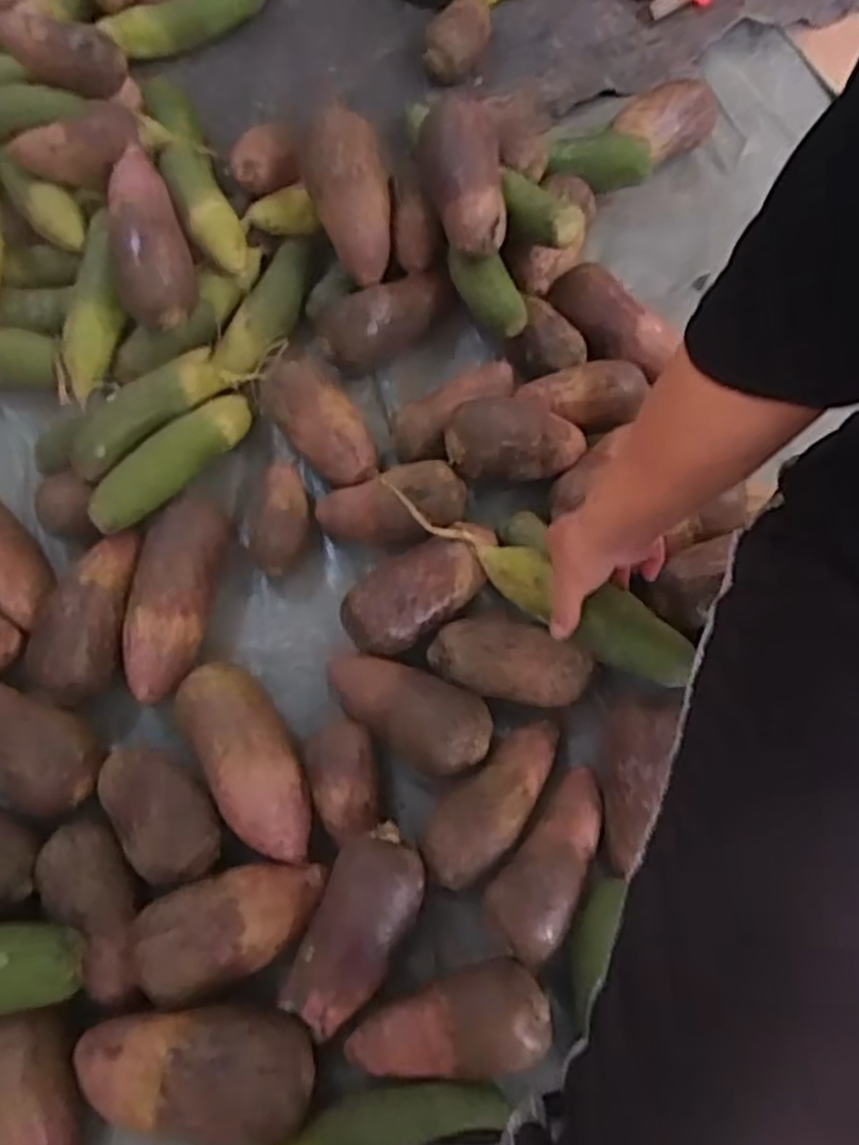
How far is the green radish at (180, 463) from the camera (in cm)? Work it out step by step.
Edge pixels: (93, 523), (246, 398)
Physical size ≈ 18.2 cm
Apparent size = sqrt((246 - 93)^2 + (523 - 398)^2) = 198 px
Focal length ≈ 780 px
Distance = focal length * physical size / apparent size = 780 * 18.2 / 198 = 71.7 cm
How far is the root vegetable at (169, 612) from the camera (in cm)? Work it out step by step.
Edge pixels: (199, 494), (142, 703)
Physical size ≈ 19.1 cm
Apparent size = sqrt((199 - 142)^2 + (703 - 494)^2) = 217 px
Distance = focal length * physical size / apparent size = 780 * 19.1 / 217 = 68.7 cm
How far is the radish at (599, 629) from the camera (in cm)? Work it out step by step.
Edge pixels: (483, 545), (689, 679)
Physical size ≈ 19.7 cm
Apparent size = sqrt((689 - 483)^2 + (679 - 545)^2) = 246 px
Distance = focal length * physical size / apparent size = 780 * 19.7 / 246 = 62.5 cm
